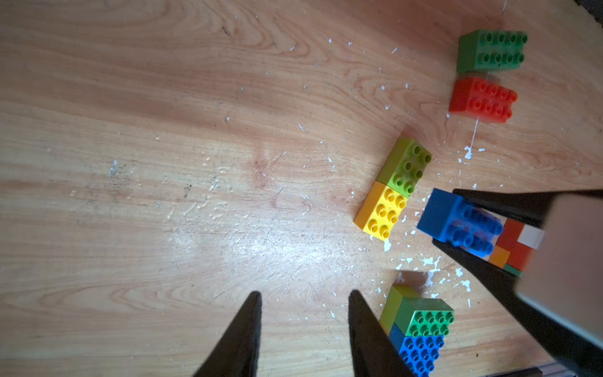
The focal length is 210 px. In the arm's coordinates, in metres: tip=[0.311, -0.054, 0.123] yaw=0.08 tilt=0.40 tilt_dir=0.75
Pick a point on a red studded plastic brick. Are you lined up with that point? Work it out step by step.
Red studded plastic brick: pixel (484, 100)
Where the gripper would land: (267, 215)
Offset right in the image ~ 0.222 m
Offset up in the image ~ 0.100 m
Image right, in the arm's axes = (cos(yaw), sin(yaw)) = (cos(0.08), sin(0.08)) = (0.997, 0.080)
Image up, in the arm's axes = (-sin(yaw), cos(yaw)) = (-0.080, 0.997)
Move = offset right * image right + offset up * image up = 0.222 * (0.997, 0.080) + 0.100 * (-0.080, 0.997) = (0.213, 0.117) m
Goal = tip + move = (0.311, -0.054) + (0.213, 0.117) = (0.524, 0.063) m
Distance to move = sqrt(0.213**2 + 0.117**2) = 0.243 m
Lined up (within 0.02 m)? 0.243 >= 0.02, so no
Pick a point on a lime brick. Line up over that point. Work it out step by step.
Lime brick: pixel (400, 173)
Where the gripper would land: (267, 215)
Offset right in the image ~ 0.127 m
Offset up in the image ~ 0.033 m
Image right, in the arm's axes = (cos(yaw), sin(yaw)) = (cos(0.08), sin(0.08)) = (0.997, 0.080)
Image up, in the arm's axes = (-sin(yaw), cos(yaw)) = (-0.080, 0.997)
Move = offset right * image right + offset up * image up = 0.127 * (0.997, 0.080) + 0.033 * (-0.080, 0.997) = (0.124, 0.043) m
Goal = tip + move = (0.311, -0.054) + (0.124, 0.043) = (0.435, -0.011) m
Distance to move = sqrt(0.124**2 + 0.043**2) = 0.131 m
Lined up to begin with (within 0.02 m)? 0.131 >= 0.02, so no
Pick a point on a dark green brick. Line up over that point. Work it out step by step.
Dark green brick: pixel (491, 50)
Where the gripper would land: (267, 215)
Offset right in the image ~ 0.216 m
Offset up in the image ~ 0.142 m
Image right, in the arm's axes = (cos(yaw), sin(yaw)) = (cos(0.08), sin(0.08)) = (0.997, 0.080)
Image up, in the arm's axes = (-sin(yaw), cos(yaw)) = (-0.080, 0.997)
Move = offset right * image right + offset up * image up = 0.216 * (0.997, 0.080) + 0.142 * (-0.080, 0.997) = (0.204, 0.159) m
Goal = tip + move = (0.311, -0.054) + (0.204, 0.159) = (0.515, 0.105) m
Distance to move = sqrt(0.204**2 + 0.159**2) = 0.259 m
Lined up to begin with (within 0.02 m)? 0.259 >= 0.02, so no
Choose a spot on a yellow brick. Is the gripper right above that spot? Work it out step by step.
Yellow brick: pixel (384, 204)
Where the gripper would land: (267, 215)
Offset right in the image ~ 0.111 m
Offset up in the image ~ 0.005 m
Image right, in the arm's axes = (cos(yaw), sin(yaw)) = (cos(0.08), sin(0.08)) = (0.997, 0.080)
Image up, in the arm's axes = (-sin(yaw), cos(yaw)) = (-0.080, 0.997)
Move = offset right * image right + offset up * image up = 0.111 * (0.997, 0.080) + 0.005 * (-0.080, 0.997) = (0.110, 0.014) m
Goal = tip + move = (0.311, -0.054) + (0.110, 0.014) = (0.421, -0.040) m
Distance to move = sqrt(0.110**2 + 0.014**2) = 0.111 m
Lined up (within 0.02 m)? 0.111 >= 0.02, so no
